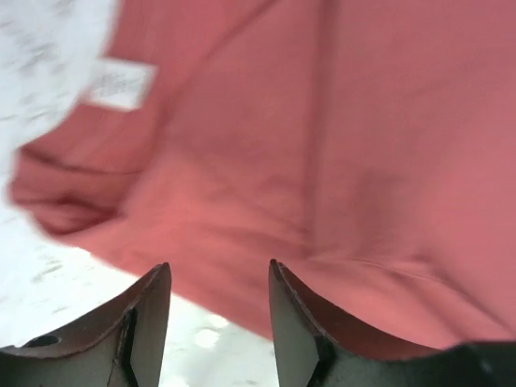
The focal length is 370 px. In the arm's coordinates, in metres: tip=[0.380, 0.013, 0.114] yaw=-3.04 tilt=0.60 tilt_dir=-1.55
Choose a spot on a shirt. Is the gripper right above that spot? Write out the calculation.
Shirt: at (347, 159)
Going straight down, the gripper lands at: (209, 211)
Error right in the image ≈ 0.092 m
Error up in the image ≈ 0.034 m
Image right, in the arm's axes = (cos(yaw), sin(yaw)) = (cos(-3.04), sin(-3.04)) = (-0.995, -0.101)
Image up, in the arm's axes = (-sin(yaw), cos(yaw)) = (0.101, -0.995)
Move = error right · image right + error up · image up = 0.092 · (-0.995, -0.101) + 0.034 · (0.101, -0.995) = (-0.088, -0.043) m
New position = tip + move = (0.380, 0.013) + (-0.088, -0.043) = (0.292, -0.030) m
Distance to move = √((-0.088)² + (-0.043)²) = 0.098 m
Lined up (within 0.02 m)? 0.098 ≥ 0.02, so no
